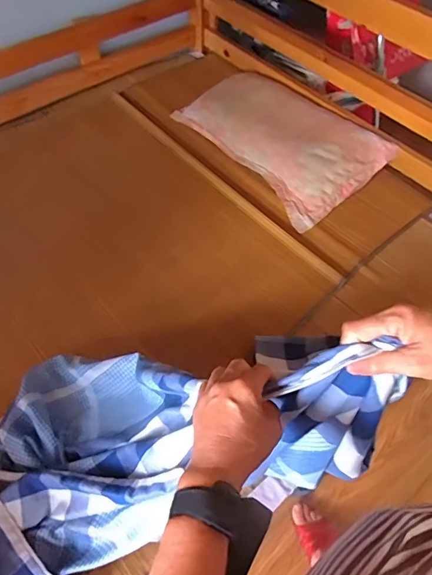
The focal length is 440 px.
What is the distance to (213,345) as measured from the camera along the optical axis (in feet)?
3.487

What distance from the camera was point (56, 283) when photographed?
1.144 meters

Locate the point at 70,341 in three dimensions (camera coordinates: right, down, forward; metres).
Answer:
(-0.356, 0.132, 1.081)

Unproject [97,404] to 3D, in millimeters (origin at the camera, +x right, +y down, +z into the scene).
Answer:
(-236, 235, 884)

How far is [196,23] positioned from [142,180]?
0.692 meters

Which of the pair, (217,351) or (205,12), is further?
(205,12)

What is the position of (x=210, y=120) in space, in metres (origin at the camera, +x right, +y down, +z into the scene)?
(-0.018, -0.546, 1.446)

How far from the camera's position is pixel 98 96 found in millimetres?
1520

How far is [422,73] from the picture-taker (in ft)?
5.351

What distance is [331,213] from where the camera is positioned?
1280 millimetres

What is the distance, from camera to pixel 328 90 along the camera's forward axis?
1505 millimetres

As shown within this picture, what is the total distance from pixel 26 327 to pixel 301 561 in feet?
2.967

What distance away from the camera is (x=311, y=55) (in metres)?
1.300

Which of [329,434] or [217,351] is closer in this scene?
[329,434]

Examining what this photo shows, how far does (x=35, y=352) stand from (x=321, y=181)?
35.48 inches

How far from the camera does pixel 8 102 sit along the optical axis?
1424mm

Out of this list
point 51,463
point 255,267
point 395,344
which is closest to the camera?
point 395,344

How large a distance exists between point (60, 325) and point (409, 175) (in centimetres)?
108.6

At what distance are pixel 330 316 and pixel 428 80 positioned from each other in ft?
3.727

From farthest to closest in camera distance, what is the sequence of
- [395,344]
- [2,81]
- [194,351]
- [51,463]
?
1. [2,81]
2. [194,351]
3. [51,463]
4. [395,344]

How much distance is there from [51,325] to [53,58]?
92.4 centimetres

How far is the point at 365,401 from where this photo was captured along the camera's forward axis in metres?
0.426

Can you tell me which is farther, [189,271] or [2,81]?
[2,81]
